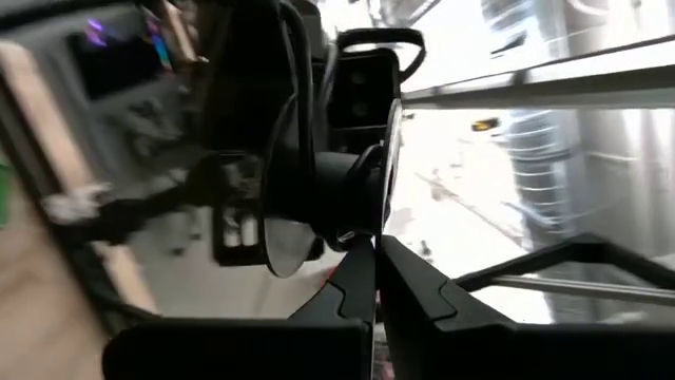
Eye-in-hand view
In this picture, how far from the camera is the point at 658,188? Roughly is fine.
2.0 m
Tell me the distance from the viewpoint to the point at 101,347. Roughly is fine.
0.7 m
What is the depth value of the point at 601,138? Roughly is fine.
2.4 m
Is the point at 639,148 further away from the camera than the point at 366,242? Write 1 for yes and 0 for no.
1
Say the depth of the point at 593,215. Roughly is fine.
2.7 m
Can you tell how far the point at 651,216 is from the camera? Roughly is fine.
2.1 m
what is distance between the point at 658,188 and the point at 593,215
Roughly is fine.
0.7 m
